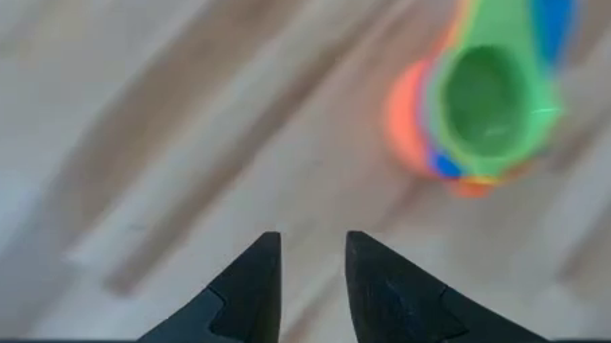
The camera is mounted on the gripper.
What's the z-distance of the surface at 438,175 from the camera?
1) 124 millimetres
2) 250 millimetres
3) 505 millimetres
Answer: 2)
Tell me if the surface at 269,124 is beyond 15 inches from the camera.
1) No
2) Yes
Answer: 1)
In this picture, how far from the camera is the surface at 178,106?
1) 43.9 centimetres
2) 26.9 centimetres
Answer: 2)
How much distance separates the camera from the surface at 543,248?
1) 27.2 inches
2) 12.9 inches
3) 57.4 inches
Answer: 2)
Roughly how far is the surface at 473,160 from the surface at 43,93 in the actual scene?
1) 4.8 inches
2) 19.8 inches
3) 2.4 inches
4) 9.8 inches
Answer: 4)
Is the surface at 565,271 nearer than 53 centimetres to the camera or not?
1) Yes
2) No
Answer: 1)
